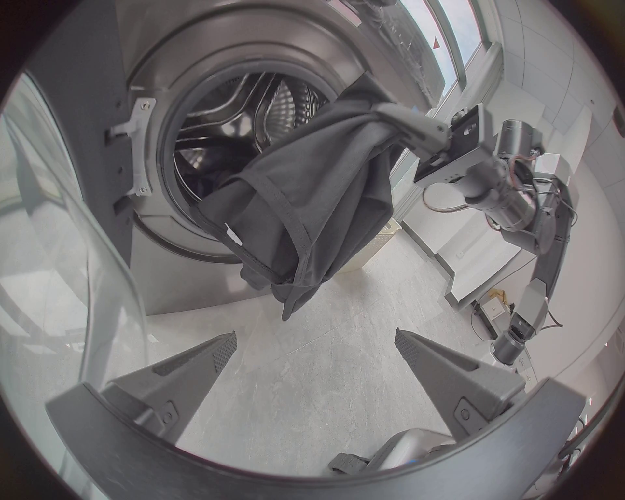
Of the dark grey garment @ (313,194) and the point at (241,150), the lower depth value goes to the dark grey garment @ (313,194).
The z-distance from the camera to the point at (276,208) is 131 millimetres.
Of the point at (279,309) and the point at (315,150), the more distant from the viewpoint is the point at (279,309).
